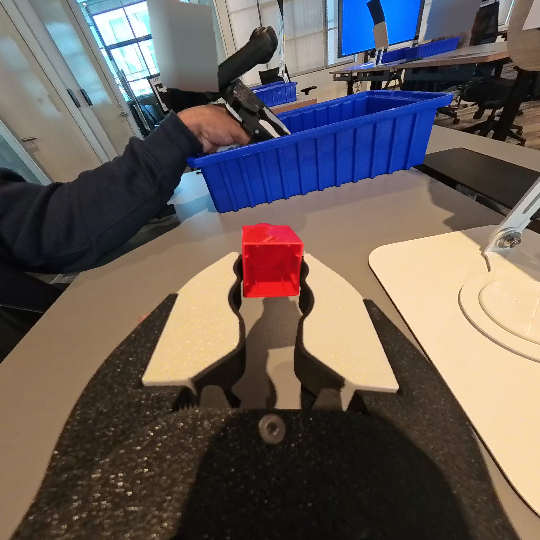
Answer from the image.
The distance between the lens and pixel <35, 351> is 24.5 centimeters.
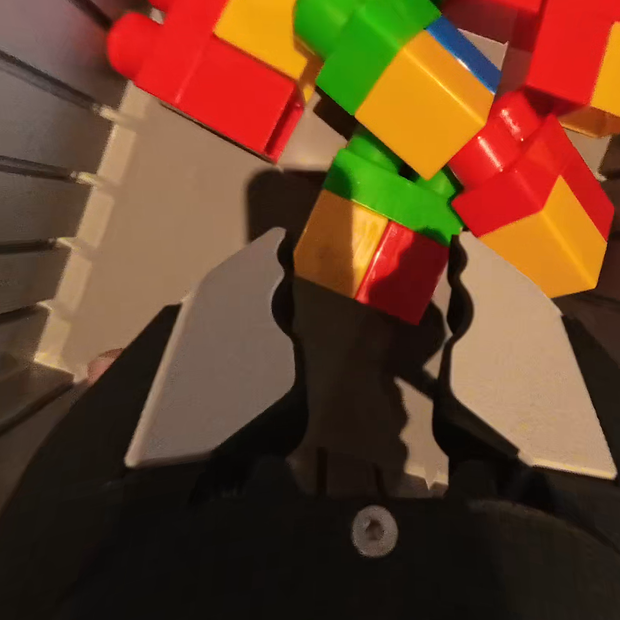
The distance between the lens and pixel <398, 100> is 12.8 centimeters.
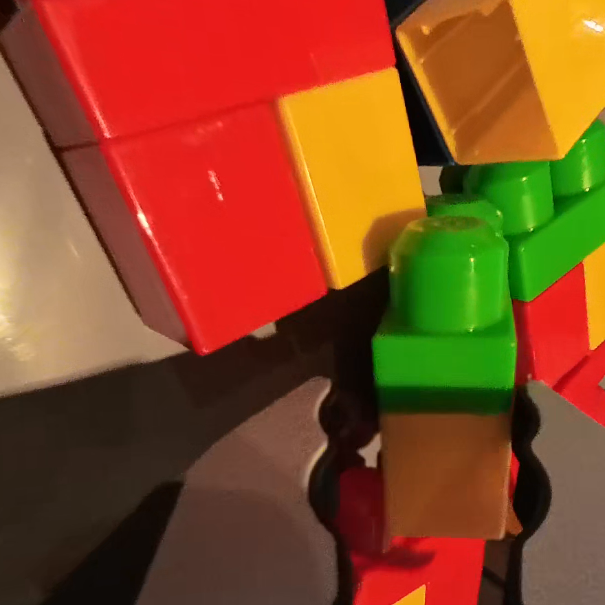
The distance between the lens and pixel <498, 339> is 11.2 centimeters.
